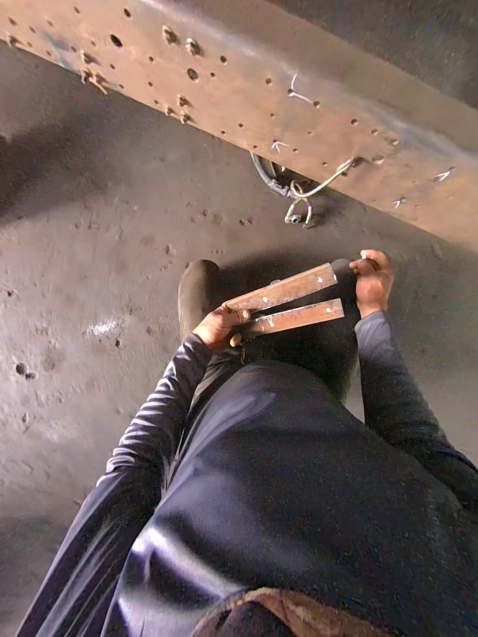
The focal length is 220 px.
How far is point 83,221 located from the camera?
0.75m

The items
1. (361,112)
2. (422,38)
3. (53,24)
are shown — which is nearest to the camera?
(361,112)

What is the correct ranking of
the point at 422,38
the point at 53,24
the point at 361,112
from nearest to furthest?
the point at 361,112 → the point at 53,24 → the point at 422,38

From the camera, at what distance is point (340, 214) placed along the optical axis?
81.4 centimetres

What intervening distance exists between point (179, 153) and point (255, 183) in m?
0.29

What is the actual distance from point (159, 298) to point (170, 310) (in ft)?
0.18

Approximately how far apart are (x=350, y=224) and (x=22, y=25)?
97.0 cm

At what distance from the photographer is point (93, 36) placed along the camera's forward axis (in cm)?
39.6

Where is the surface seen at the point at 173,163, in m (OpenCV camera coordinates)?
(-0.236, -0.560, 0.785)

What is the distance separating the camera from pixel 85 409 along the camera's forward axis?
2.484 feet

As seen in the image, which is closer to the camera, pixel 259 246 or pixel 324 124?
pixel 324 124

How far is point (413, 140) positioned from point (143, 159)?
31.54 inches

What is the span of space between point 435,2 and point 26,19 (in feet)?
3.55

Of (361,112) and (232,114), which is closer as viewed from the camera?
(361,112)

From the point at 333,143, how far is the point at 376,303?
33.3 centimetres

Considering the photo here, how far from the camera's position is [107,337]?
75.0 cm

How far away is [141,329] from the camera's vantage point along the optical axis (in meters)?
0.76

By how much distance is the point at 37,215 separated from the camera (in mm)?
738

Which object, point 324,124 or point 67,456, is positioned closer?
point 324,124

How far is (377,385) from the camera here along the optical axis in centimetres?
41.4

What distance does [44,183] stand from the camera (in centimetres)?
73.6

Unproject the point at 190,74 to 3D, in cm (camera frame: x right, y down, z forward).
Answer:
(-9.0, -45.0, 40.2)

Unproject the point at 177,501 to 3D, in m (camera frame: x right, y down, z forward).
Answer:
(-0.054, 0.161, 0.192)
